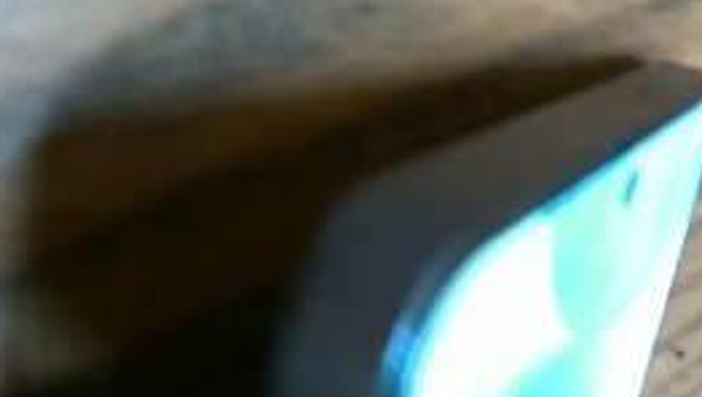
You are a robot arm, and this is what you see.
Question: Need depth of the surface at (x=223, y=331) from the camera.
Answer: Somewhere near 7.6 centimetres.

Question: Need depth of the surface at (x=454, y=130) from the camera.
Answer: Somewhere near 8.3 centimetres.

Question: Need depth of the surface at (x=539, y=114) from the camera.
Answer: Somewhere near 8.6 centimetres.

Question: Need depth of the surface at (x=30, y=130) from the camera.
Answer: Somewhere near 6.2 centimetres.

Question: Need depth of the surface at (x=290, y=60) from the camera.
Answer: Somewhere near 7.1 centimetres.

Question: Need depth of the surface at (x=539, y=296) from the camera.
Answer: Somewhere near 6.8 centimetres.

